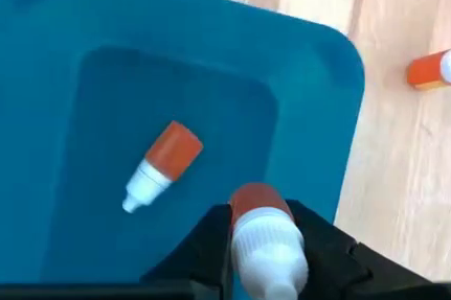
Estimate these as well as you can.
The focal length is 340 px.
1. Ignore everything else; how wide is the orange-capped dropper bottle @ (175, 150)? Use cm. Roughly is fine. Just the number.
2
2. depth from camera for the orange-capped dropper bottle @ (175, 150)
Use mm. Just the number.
171
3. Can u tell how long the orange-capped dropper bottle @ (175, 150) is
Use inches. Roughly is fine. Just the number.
2
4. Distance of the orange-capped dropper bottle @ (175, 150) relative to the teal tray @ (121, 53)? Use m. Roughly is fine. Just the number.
0.06
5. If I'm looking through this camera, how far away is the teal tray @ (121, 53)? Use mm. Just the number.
174
